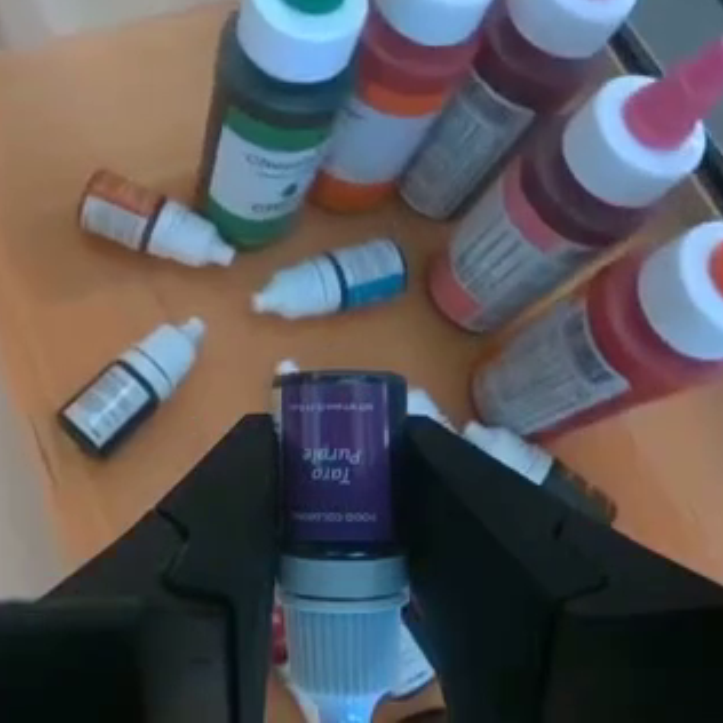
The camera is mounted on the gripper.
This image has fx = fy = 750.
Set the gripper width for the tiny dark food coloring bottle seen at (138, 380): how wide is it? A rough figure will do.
Something like 16 mm.

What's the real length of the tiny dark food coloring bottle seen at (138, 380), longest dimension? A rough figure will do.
49 mm, roughly.

